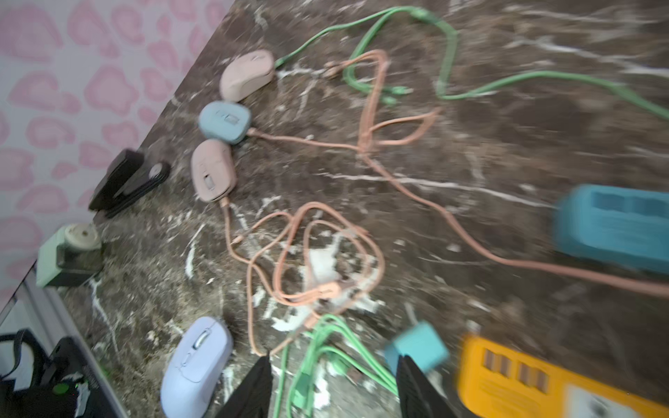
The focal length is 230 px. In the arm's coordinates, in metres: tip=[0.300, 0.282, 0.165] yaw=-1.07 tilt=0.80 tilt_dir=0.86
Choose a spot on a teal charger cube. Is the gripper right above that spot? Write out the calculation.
Teal charger cube: at (415, 347)
Spot straight below the gripper: (385, 305)
Gap right in the image ≈ 0.028 m
Gap up in the image ≈ -0.024 m
Image right, in the arm's axes = (cos(yaw), sin(yaw)) = (cos(-1.07), sin(-1.07)) = (0.480, -0.877)
Image up, in the arm's axes = (-sin(yaw), cos(yaw)) = (0.877, 0.480)
Move = gap right * image right + gap up * image up = 0.028 * (0.480, -0.877) + (-0.024) * (0.877, 0.480) = (-0.008, -0.036) m
Goal = tip + move = (0.300, 0.282) + (-0.008, -0.036) = (0.292, 0.246) m
Length of the move = sqrt((-0.008)^2 + (-0.036)^2) = 0.037 m
Lined up (within 0.02 m)? 0.037 >= 0.02, so no
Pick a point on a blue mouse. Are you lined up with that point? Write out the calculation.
Blue mouse: at (224, 121)
Spot straight below the gripper: (385, 305)
Gap right in the image ≈ -0.237 m
Gap up in the image ≈ 0.247 m
Image right, in the arm's axes = (cos(yaw), sin(yaw)) = (cos(-1.07), sin(-1.07)) = (0.480, -0.877)
Image up, in the arm's axes = (-sin(yaw), cos(yaw)) = (0.877, 0.480)
Move = gap right * image right + gap up * image up = -0.237 * (0.480, -0.877) + 0.247 * (0.877, 0.480) = (0.103, 0.326) m
Goal = tip + move = (0.300, 0.282) + (0.103, 0.326) = (0.403, 0.608) m
Length of the move = sqrt(0.103^2 + 0.326^2) = 0.342 m
Lined up (within 0.02 m)? 0.342 >= 0.02, so no
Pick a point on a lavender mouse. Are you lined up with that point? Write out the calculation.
Lavender mouse: at (197, 366)
Spot straight below the gripper: (385, 305)
Gap right in the image ≈ -0.200 m
Gap up in the image ≈ -0.063 m
Image right, in the arm's axes = (cos(yaw), sin(yaw)) = (cos(-1.07), sin(-1.07)) = (0.480, -0.877)
Image up, in the arm's axes = (-sin(yaw), cos(yaw)) = (0.877, 0.480)
Move = gap right * image right + gap up * image up = -0.200 * (0.480, -0.877) + (-0.063) * (0.877, 0.480) = (-0.151, 0.145) m
Goal = tip + move = (0.300, 0.282) + (-0.151, 0.145) = (0.149, 0.427) m
Length of the move = sqrt((-0.151)^2 + 0.145^2) = 0.209 m
Lined up (within 0.02 m)? 0.209 >= 0.02, so no
